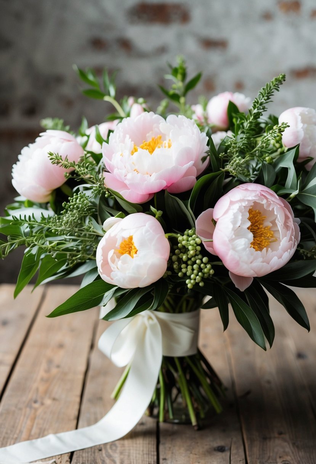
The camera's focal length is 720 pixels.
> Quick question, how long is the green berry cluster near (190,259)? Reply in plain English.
It's about 6.7 cm long.
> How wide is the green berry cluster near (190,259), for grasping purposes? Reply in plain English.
Something like 4.6 cm.
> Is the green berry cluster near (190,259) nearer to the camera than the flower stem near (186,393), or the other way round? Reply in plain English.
The green berry cluster is closer to the camera.
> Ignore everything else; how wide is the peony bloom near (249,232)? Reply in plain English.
It measures about 11.8 cm.
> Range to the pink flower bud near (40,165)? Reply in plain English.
91.9 cm from the camera.
